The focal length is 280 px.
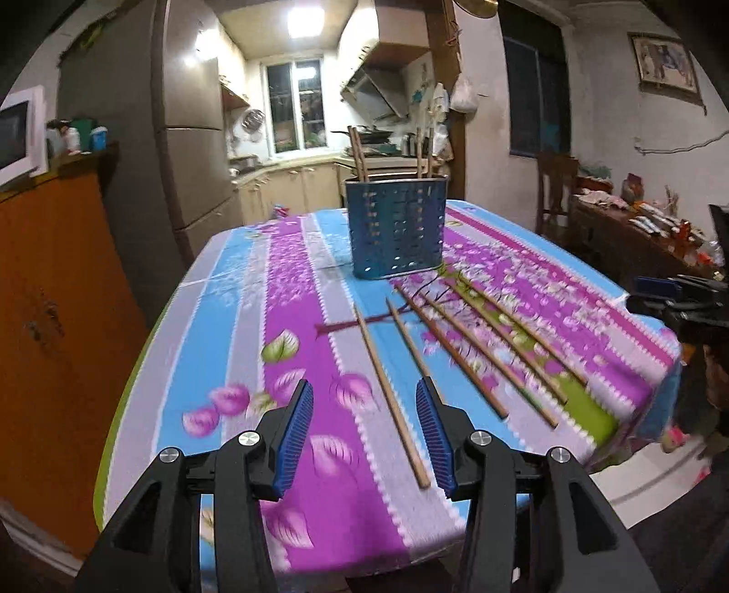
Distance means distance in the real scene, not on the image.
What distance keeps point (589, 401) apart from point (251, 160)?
10.635ft

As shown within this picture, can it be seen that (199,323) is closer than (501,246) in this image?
Yes

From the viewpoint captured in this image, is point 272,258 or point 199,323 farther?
point 272,258

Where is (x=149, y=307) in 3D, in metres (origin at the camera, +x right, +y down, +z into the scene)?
(-0.817, -0.013, 0.844)

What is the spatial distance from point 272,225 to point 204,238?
376 millimetres

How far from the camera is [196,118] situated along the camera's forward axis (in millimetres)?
731

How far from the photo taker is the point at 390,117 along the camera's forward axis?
7.057 feet

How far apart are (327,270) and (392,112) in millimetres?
2348

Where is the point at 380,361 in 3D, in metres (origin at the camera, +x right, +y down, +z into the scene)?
(0.017, 0.050, 0.273)

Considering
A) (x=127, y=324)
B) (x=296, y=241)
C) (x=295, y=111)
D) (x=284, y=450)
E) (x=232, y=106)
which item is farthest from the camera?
(x=295, y=111)

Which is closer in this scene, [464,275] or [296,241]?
[464,275]

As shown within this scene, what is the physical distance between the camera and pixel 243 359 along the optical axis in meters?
0.28

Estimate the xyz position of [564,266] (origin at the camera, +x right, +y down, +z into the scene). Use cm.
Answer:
(37.9, -8.4, 42.7)

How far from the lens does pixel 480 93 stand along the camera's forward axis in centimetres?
120.4

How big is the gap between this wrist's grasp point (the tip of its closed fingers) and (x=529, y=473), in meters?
0.09

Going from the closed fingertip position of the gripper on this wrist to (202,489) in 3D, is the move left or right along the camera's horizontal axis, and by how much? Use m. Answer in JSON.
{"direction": "left", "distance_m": 0.045}

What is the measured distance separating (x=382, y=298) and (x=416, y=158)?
6.075ft

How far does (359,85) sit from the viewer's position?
202.4cm

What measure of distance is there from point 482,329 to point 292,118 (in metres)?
3.79

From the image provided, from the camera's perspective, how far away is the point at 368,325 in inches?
12.64

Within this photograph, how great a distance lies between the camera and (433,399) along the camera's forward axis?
94 millimetres

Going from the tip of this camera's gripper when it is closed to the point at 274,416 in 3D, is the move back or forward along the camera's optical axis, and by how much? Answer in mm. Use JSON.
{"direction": "back", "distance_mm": 43}

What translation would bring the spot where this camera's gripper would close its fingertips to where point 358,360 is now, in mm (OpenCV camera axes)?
(-5, 15, 146)

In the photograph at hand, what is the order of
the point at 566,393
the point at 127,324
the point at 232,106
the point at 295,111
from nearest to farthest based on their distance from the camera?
the point at 566,393 → the point at 127,324 → the point at 232,106 → the point at 295,111

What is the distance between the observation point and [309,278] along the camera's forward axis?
0.43 metres

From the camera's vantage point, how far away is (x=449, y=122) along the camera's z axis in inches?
53.74

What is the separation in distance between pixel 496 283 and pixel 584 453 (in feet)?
0.92
